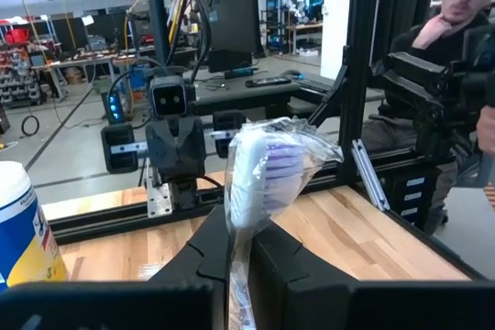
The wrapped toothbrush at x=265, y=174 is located 1.4 inches from the end effector's fingertips.
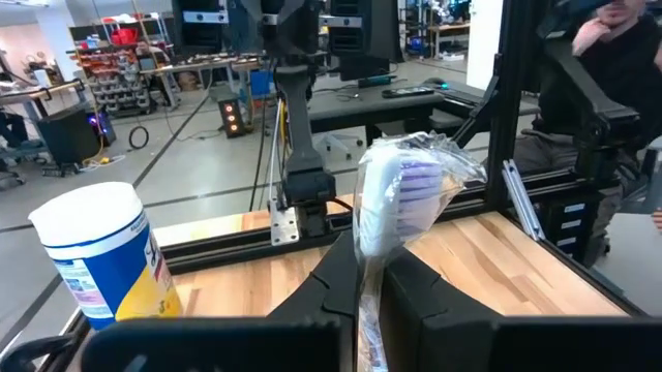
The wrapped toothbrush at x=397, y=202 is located 1.5 inches from the end effector's fingertips.
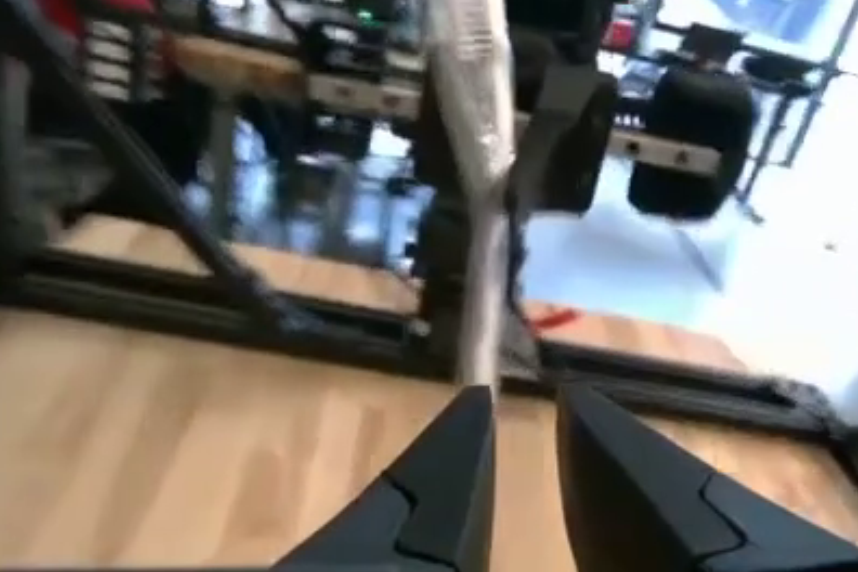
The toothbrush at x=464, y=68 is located 4.8 inches from the end effector's fingertips.
